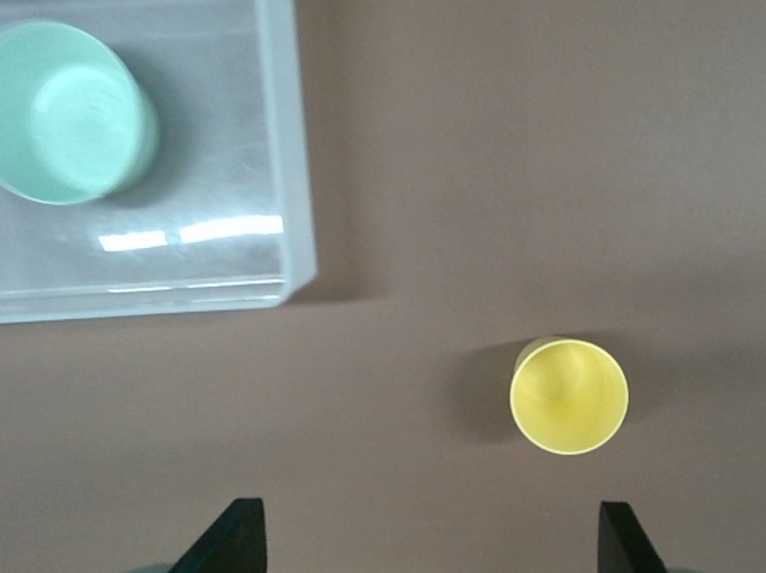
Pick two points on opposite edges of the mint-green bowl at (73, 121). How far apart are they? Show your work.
True size: about 11.8 cm
Edge pixels: (73, 28), (73, 203)
Size in pixels = 203 - 28 = 175 px
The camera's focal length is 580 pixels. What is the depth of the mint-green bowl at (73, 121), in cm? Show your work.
Distance = focal length * true size / size in pixels = 580 * 11.8 / 175 = 39.1 cm
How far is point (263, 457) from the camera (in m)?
0.456
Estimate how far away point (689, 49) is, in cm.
41.9
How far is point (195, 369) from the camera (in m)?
0.448
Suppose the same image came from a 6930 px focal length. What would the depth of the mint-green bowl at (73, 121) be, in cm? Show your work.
Distance = focal length * true size / size in pixels = 6930 * 11.8 / 175 = 467.3 cm
